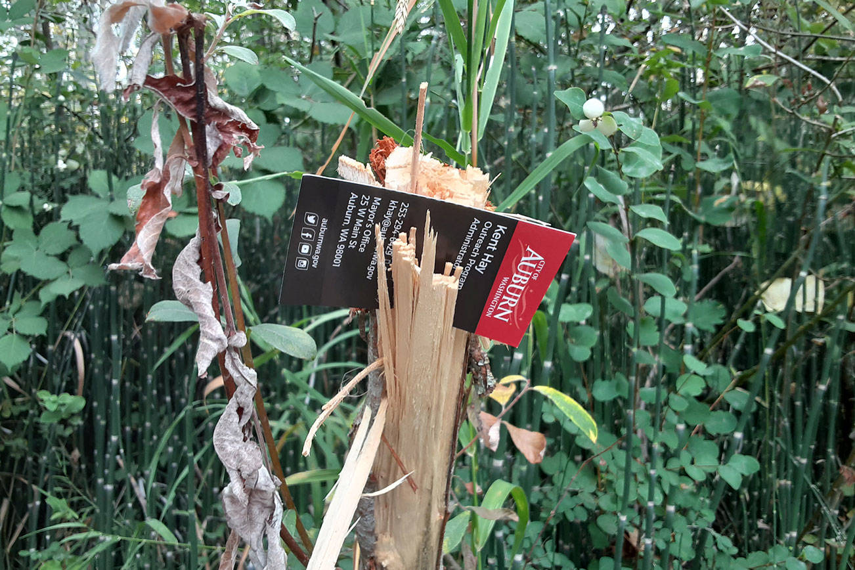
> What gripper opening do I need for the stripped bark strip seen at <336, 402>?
3 mm
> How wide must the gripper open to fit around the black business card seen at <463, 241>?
41 mm
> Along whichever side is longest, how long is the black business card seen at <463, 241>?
88 mm
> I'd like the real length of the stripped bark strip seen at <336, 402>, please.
41 mm
